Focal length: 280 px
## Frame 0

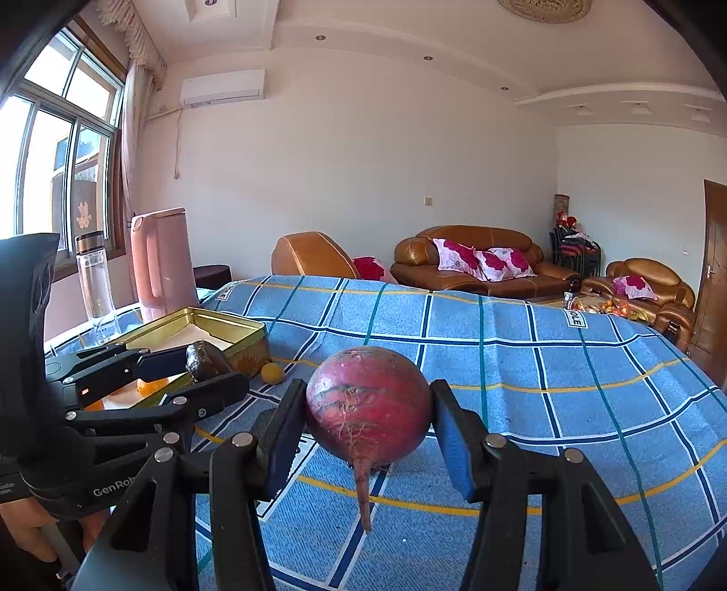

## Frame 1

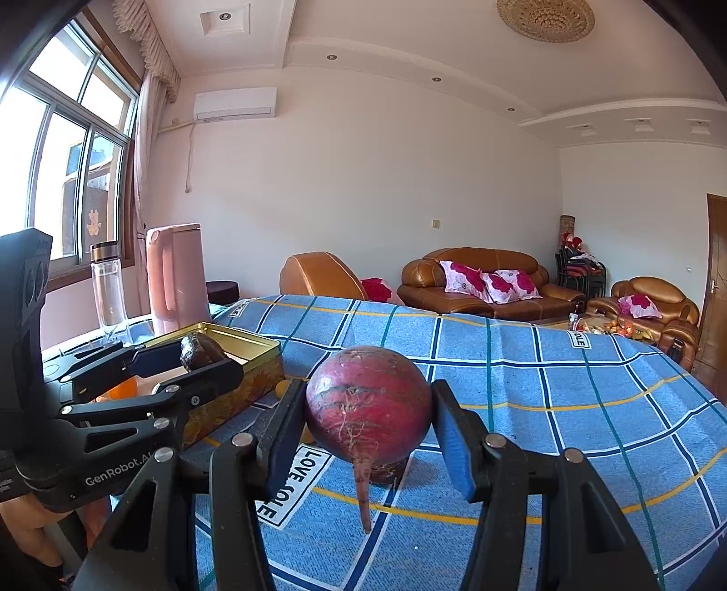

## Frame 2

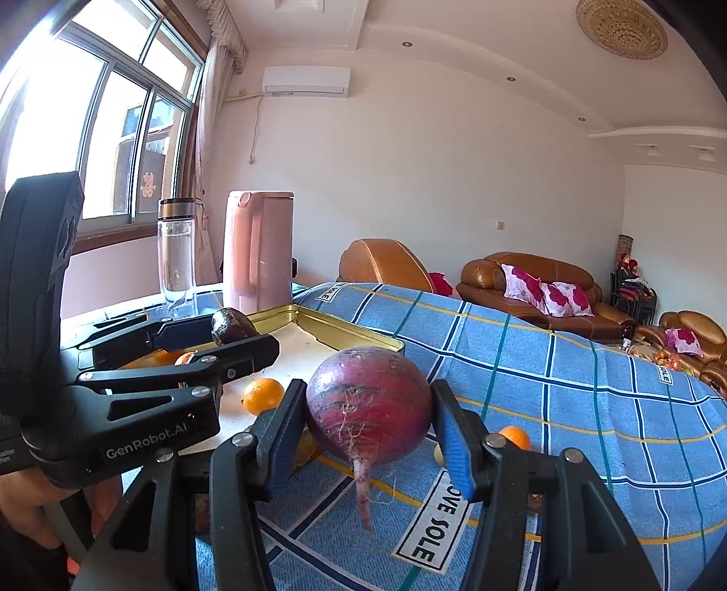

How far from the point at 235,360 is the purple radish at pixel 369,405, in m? 0.07 metres.
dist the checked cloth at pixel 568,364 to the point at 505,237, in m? 2.76 metres.
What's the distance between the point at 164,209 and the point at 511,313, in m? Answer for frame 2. 2.18 metres.
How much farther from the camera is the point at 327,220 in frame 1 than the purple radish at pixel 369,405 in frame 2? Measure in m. 2.43 metres.
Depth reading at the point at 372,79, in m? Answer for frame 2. 1.97 metres.
